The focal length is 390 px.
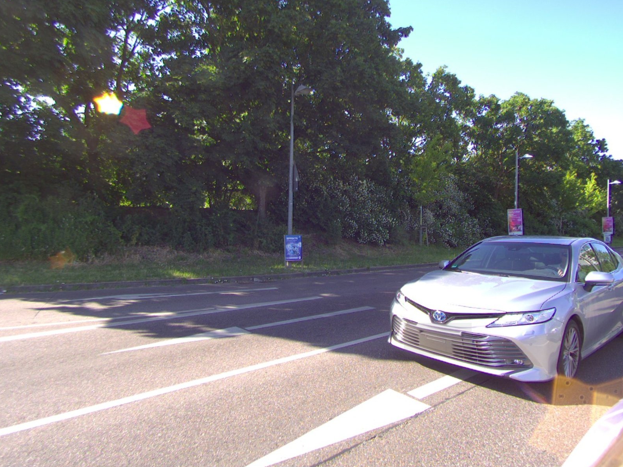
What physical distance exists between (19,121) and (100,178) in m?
3.17

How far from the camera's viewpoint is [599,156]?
4918 cm

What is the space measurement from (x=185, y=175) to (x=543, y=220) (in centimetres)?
3758

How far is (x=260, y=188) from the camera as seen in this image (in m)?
16.4

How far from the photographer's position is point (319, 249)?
17.4 m

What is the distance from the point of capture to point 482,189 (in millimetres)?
30333

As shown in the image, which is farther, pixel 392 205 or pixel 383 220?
pixel 392 205

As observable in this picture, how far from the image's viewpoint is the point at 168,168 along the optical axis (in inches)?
491

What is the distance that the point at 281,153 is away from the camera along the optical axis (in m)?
15.2

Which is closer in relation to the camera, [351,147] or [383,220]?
[351,147]

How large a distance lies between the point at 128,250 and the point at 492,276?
1148 centimetres

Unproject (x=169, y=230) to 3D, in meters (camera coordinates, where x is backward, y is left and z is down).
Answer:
(-14.42, 5.31, -0.11)

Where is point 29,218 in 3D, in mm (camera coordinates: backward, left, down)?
(-11830, 8809, -453)

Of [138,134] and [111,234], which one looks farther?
[111,234]

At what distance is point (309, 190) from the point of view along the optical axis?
65.0 ft

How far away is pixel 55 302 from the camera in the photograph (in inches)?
299

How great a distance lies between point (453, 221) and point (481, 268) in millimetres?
21169

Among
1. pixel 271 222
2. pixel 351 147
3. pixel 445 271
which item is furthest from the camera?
pixel 271 222

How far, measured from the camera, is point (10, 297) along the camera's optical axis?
8030 mm

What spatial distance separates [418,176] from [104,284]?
17.3m

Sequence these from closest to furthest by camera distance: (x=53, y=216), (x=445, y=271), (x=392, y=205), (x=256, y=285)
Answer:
(x=445, y=271)
(x=256, y=285)
(x=53, y=216)
(x=392, y=205)

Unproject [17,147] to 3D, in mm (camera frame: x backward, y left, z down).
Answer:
(-13654, 10612, -2989)

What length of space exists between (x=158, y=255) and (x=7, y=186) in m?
5.73
